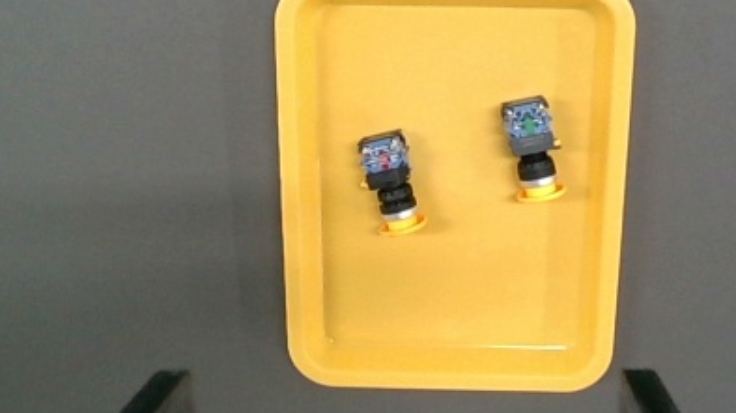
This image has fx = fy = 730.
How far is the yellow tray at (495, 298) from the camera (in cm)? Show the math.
Real size ~ 26.2 cm
Edges: (283, 179), (623, 185)
Size in the image = sqrt((623 - 283)**2 + (185 - 179)**2) = 340 px
Distance = focal length * real size / size in the image = 730 * 26.2 / 340 = 56.3 cm
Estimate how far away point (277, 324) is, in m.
0.619
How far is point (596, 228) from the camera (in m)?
0.573
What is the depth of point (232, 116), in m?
0.580
